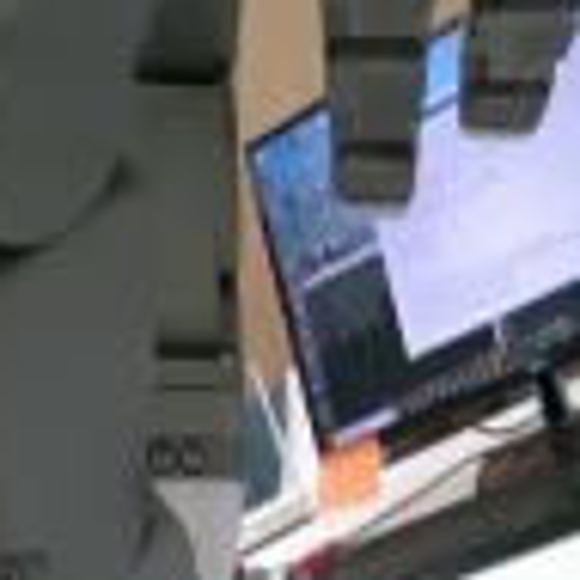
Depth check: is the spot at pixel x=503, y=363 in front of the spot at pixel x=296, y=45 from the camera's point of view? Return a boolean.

true

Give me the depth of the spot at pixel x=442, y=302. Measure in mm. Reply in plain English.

Close to 963 mm.

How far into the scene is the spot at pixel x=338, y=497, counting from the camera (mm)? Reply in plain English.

952 mm or so.

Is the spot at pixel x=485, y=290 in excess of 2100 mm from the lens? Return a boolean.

false

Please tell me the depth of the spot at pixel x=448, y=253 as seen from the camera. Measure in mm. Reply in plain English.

That's 965 mm.

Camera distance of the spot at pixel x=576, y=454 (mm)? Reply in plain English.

It's 846 mm away.

